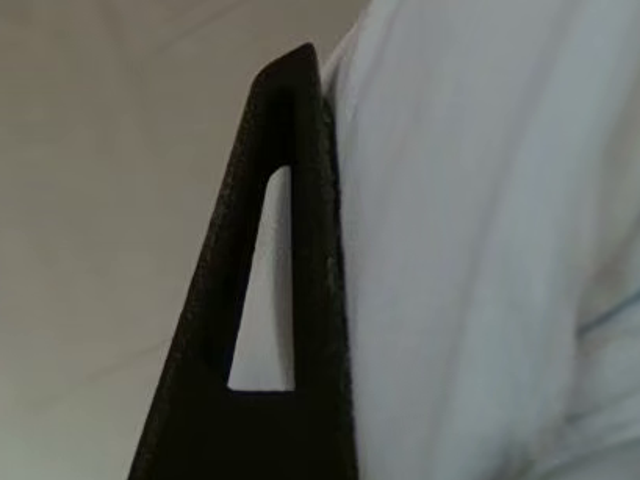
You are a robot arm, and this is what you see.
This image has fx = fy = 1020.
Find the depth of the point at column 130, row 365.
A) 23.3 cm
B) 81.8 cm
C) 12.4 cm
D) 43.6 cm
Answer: B)
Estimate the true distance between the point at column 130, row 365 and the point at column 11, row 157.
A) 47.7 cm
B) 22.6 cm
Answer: B)
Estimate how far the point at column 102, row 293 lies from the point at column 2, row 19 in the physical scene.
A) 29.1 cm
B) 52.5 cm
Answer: A)
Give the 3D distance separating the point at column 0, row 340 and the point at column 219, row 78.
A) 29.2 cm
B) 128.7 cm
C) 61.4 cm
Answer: A)
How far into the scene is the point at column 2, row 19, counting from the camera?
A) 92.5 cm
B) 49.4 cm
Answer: A)
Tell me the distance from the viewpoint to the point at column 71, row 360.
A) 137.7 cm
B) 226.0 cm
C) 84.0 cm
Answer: C)
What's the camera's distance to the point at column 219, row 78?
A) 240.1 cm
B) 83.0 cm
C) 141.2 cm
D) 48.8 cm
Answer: B)
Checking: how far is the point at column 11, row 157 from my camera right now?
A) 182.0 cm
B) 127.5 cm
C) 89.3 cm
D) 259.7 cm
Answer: C)
